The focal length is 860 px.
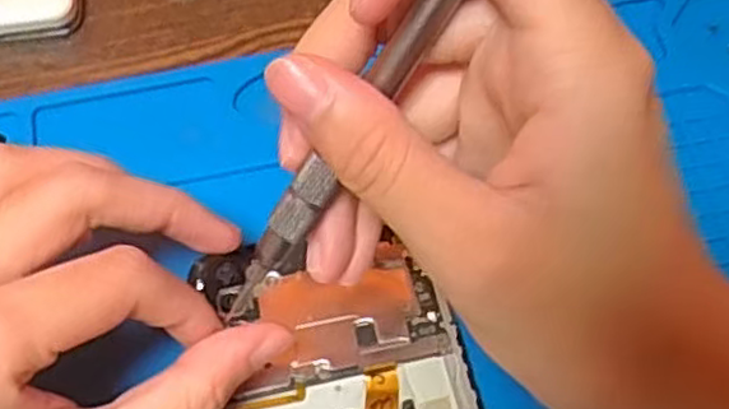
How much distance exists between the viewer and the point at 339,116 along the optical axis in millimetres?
171

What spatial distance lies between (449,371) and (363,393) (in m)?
0.02

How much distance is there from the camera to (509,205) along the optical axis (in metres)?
0.17

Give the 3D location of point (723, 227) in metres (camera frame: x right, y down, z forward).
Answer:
(0.105, 0.007, 0.261)

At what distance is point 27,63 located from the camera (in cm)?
28.7

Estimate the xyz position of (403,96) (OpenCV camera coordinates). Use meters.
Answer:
(0.009, -0.024, 0.194)

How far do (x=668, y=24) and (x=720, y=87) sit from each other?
0.03 m

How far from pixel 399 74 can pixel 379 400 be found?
9.5 cm

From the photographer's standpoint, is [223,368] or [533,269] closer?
[533,269]

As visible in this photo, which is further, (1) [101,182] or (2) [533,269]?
(1) [101,182]

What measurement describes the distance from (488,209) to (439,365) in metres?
0.08

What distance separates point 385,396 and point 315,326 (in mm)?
27

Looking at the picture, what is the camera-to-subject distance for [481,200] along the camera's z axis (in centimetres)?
16.7

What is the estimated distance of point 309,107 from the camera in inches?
6.82

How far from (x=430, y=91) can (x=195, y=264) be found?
94mm

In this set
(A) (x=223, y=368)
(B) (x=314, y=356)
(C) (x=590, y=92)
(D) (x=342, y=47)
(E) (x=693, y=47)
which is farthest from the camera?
(E) (x=693, y=47)

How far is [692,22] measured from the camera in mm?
292

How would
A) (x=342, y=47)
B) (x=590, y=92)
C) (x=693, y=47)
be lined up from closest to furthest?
(x=590, y=92), (x=342, y=47), (x=693, y=47)

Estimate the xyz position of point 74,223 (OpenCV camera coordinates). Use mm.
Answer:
(-67, 4, 193)

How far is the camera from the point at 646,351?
175 millimetres

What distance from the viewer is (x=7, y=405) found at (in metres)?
0.17

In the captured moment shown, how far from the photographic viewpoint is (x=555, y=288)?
0.17 metres

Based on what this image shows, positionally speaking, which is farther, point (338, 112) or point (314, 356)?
point (314, 356)
